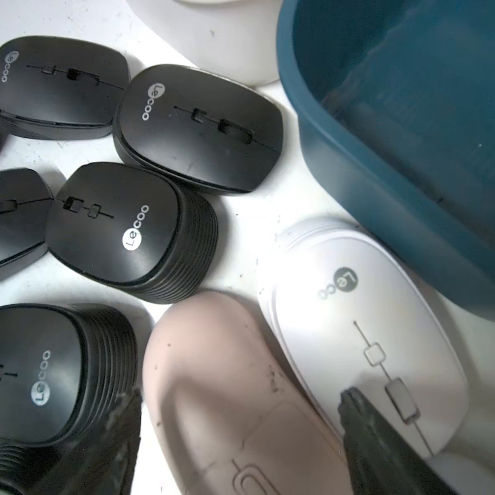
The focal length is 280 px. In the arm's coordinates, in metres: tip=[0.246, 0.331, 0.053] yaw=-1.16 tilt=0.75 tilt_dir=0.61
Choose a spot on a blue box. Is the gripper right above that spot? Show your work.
Blue box: at (363, 162)
Where the gripper would land: (246, 398)
Gap right in the image ≈ 0.039 m
Gap up in the image ≈ 0.065 m
Image right, in the arm's axes = (cos(yaw), sin(yaw)) = (cos(-1.16), sin(-1.16)) = (0.399, -0.917)
Image up, in the arm's axes = (-sin(yaw), cos(yaw)) = (0.917, 0.399)
Move = gap right × image right + gap up × image up = 0.039 × (0.399, -0.917) + 0.065 × (0.917, 0.399) = (0.075, -0.010) m
New position = tip + move = (0.246, 0.331) + (0.075, -0.010) = (0.321, 0.321) m
Distance to move = √(0.075² + (-0.010)²) = 0.076 m
Lined up (within 0.02 m)? 0.076 ≥ 0.02, so no
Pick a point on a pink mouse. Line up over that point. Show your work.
Pink mouse: at (226, 385)
Where the gripper would land: (246, 398)
Gap right in the image ≈ -0.007 m
Gap up in the image ≈ 0.003 m
Image right, in the arm's axes = (cos(yaw), sin(yaw)) = (cos(-1.16), sin(-1.16)) = (0.399, -0.917)
Image up, in the arm's axes = (-sin(yaw), cos(yaw)) = (0.917, 0.399)
Move = gap right × image right + gap up × image up = -0.007 × (0.399, -0.917) + 0.003 × (0.917, 0.399) = (0.000, 0.008) m
New position = tip + move = (0.246, 0.331) + (0.000, 0.008) = (0.246, 0.339) m
Distance to move = √(0.000² + 0.008²) = 0.008 m
Lined up already (within 0.02 m)? 0.008 < 0.02, so yes
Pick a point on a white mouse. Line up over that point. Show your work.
White mouse: at (363, 326)
Where the gripper would land: (246, 398)
Gap right in the image ≈ 0.044 m
Gap up in the image ≈ 0.023 m
Image right, in the arm's axes = (cos(yaw), sin(yaw)) = (cos(-1.16), sin(-1.16)) = (0.399, -0.917)
Image up, in the arm's axes = (-sin(yaw), cos(yaw)) = (0.917, 0.399)
Move = gap right × image right + gap up × image up = 0.044 × (0.399, -0.917) + 0.023 × (0.917, 0.399) = (0.039, -0.031) m
New position = tip + move = (0.246, 0.331) + (0.039, -0.031) = (0.285, 0.300) m
Distance to move = √(0.039² + (-0.031)²) = 0.050 m
Lined up already (within 0.02 m)? 0.050 ≥ 0.02, so no
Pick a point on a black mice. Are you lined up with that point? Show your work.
Black mice: at (197, 129)
Where the gripper would land: (246, 398)
Gap right in the image ≈ -0.024 m
Gap up in the image ≈ 0.110 m
Image right, in the arm's axes = (cos(yaw), sin(yaw)) = (cos(-1.16), sin(-1.16)) = (0.399, -0.917)
Image up, in the arm's axes = (-sin(yaw), cos(yaw)) = (0.917, 0.399)
Move = gap right × image right + gap up × image up = -0.024 × (0.399, -0.917) + 0.110 × (0.917, 0.399) = (0.091, 0.066) m
New position = tip + move = (0.246, 0.331) + (0.091, 0.066) = (0.337, 0.397) m
Distance to move = √(0.091² + 0.066²) = 0.112 m
Lined up (within 0.02 m)? 0.112 ≥ 0.02, so no
